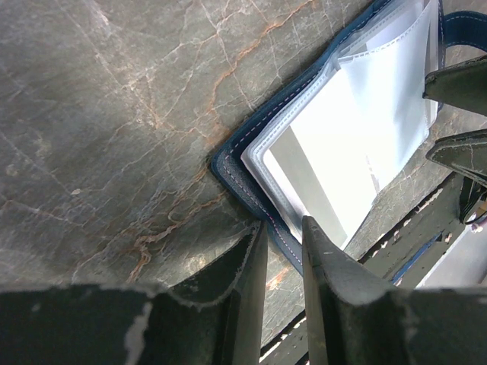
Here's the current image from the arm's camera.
[request] Along the approach direction, how far must the gripper still advance to reach the wallet near (469, 28) (m)? No need to be exact.
[reply] 0.11 m
[request] Where is the wallet near (469, 28) left-right relative to the gripper fingers, and how far (m)? No need to be exact.
[reply] Right: 0.11 m
